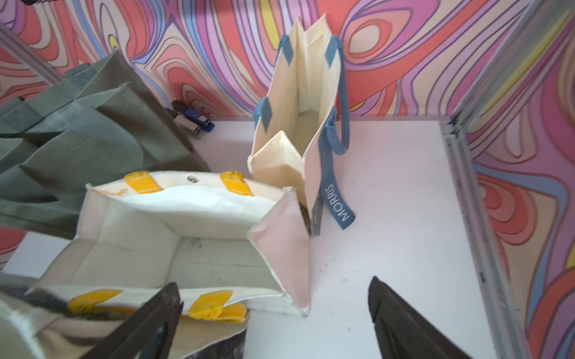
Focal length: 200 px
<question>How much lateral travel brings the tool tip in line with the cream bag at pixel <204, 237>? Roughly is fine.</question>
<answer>Left 0.18m.</answer>
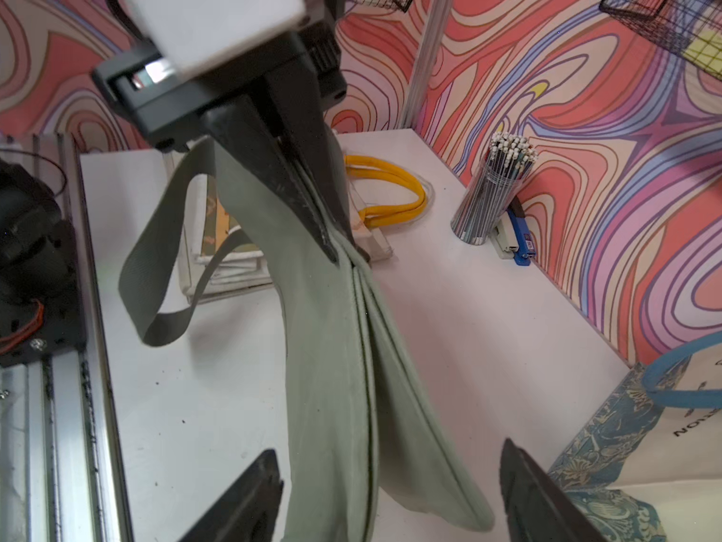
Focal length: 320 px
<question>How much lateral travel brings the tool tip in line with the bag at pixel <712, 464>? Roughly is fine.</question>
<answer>Right 0.26m.</answer>
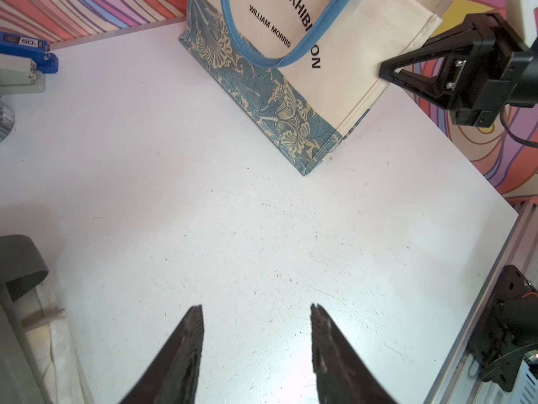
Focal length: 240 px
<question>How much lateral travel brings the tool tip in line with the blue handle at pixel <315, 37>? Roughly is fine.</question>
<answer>Right 0.07m.</answer>
